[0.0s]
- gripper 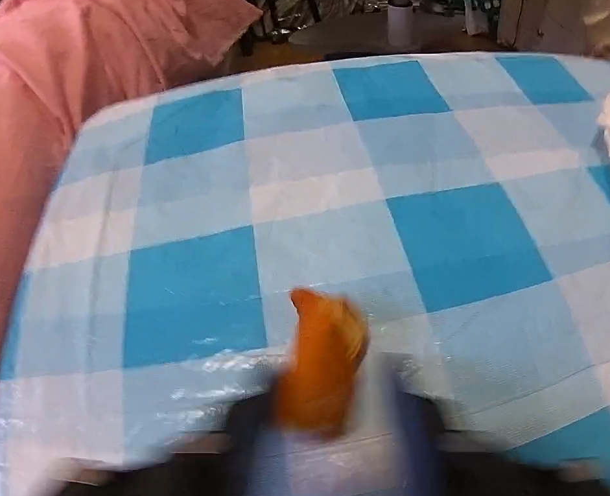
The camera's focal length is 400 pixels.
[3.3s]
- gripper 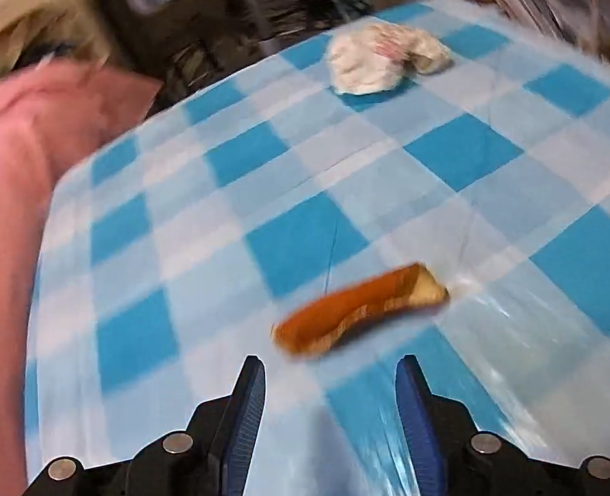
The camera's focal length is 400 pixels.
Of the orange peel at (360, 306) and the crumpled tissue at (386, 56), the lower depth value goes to the orange peel.
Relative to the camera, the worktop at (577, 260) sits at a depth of 0.156 m.
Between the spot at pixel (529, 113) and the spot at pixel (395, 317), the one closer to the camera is the spot at pixel (395, 317).
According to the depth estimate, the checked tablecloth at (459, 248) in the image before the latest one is 0.145 m from the camera.
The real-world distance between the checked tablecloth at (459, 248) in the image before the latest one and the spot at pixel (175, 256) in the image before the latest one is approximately 0.113 m.
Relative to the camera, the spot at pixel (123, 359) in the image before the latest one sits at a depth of 0.133 m.
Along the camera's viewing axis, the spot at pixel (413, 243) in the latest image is 0.194 m out.
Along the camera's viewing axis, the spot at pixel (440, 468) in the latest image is 0.069 m out.
